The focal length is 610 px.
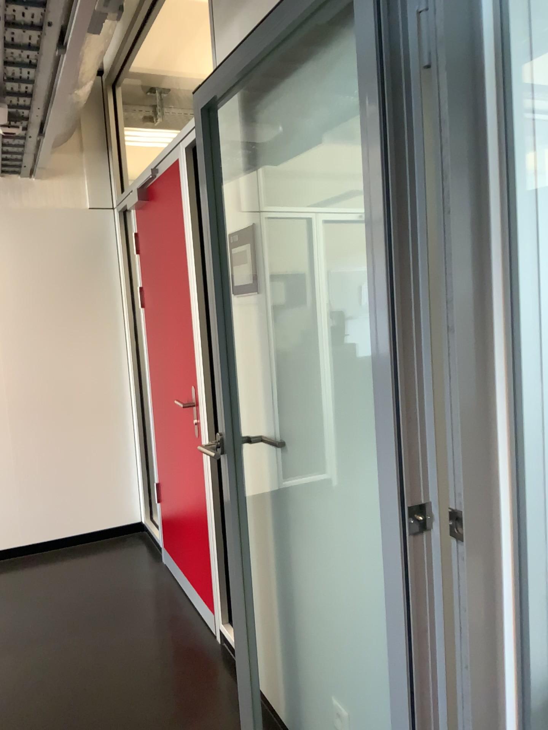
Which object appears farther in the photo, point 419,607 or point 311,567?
point 311,567

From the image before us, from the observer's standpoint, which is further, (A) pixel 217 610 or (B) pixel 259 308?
(A) pixel 217 610

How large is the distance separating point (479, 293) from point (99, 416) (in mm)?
3360

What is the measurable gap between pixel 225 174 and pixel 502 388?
1.24 m

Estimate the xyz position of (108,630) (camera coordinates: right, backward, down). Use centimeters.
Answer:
(-77, -282, 123)

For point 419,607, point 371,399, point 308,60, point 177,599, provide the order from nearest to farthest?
point 419,607 → point 371,399 → point 308,60 → point 177,599

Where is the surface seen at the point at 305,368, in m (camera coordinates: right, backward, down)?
(0.08, -1.65, 0.01)

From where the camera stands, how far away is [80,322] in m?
3.89

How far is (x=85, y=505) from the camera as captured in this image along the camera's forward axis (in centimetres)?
397

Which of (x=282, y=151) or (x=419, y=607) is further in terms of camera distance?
(x=282, y=151)

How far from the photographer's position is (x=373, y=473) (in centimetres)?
139

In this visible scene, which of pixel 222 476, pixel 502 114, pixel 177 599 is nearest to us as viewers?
pixel 502 114

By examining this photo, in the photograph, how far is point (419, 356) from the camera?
1.09 meters

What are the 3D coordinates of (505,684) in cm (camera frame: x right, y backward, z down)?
(39, -105, 55)

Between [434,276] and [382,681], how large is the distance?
0.94 meters

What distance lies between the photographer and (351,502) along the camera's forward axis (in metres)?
1.49

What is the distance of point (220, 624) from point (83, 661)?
3.17ft

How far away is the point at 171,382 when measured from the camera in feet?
10.3

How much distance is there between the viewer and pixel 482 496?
1.02 metres

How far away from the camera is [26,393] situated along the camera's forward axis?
12.3 feet

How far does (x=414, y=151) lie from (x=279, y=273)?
0.73 meters

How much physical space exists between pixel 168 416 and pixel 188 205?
162cm

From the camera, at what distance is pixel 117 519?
13.3ft
